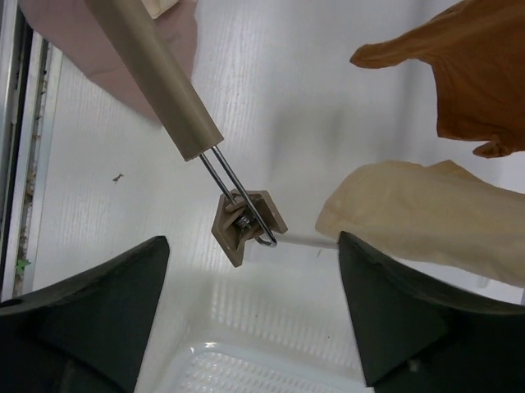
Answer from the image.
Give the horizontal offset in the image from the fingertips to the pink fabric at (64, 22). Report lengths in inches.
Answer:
7.8 in left
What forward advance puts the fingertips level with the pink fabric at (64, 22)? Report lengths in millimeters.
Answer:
around 272 mm
